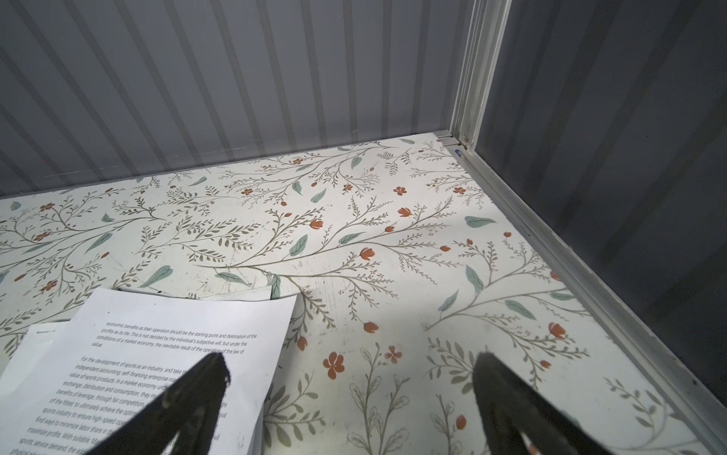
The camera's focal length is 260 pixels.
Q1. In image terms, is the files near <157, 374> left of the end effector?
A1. Yes.

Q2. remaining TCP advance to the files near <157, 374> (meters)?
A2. Approximately 0.067 meters.

